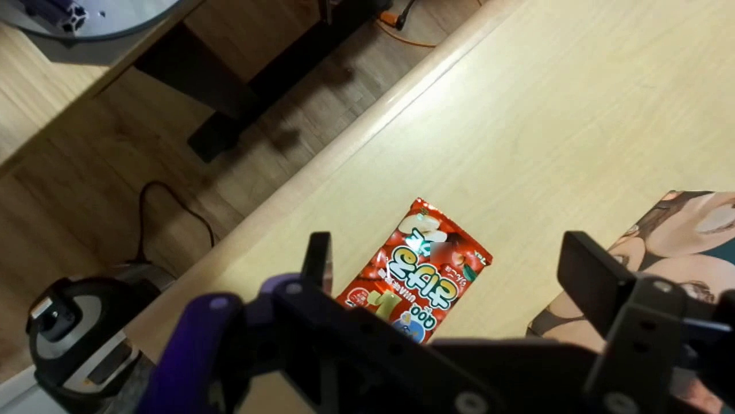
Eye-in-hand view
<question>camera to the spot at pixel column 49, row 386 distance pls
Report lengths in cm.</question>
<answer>100.0 cm</answer>
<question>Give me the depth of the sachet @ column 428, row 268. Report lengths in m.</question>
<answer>0.409 m</answer>
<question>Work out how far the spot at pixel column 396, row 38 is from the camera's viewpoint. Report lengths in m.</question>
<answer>1.201 m</answer>
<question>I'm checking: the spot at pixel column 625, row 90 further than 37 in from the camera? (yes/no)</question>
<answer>no</answer>
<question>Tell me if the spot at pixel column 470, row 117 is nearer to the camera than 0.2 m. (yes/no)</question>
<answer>no</answer>
